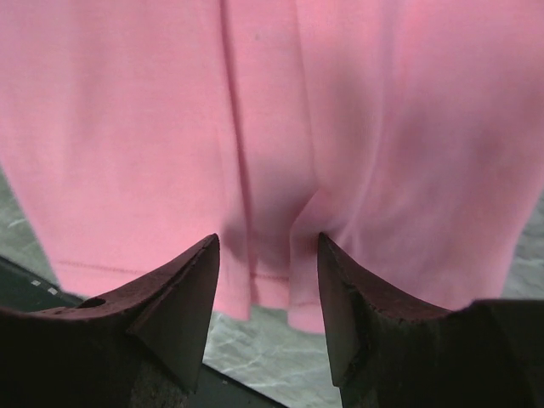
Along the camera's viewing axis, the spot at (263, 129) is 13 cm out.
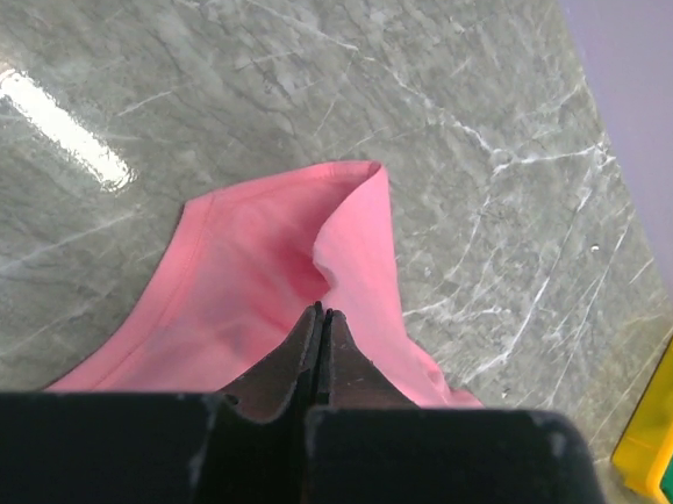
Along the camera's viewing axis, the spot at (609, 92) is 46 cm out.
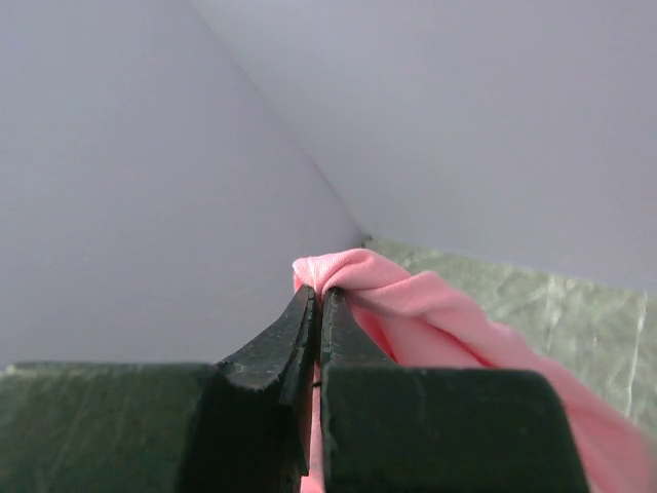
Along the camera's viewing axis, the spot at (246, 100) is 77 cm out.
